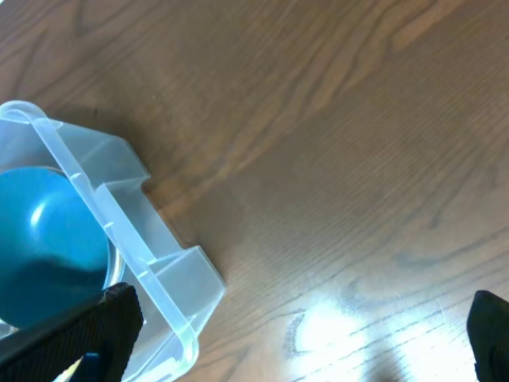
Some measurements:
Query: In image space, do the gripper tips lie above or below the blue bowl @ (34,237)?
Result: below
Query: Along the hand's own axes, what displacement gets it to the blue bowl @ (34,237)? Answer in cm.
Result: left: 31.6, then down: 14.8, then forward: 27.0
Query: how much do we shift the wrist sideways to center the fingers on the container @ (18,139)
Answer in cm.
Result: left: 26.6
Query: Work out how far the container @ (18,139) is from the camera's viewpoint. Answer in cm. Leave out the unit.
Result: 32.1
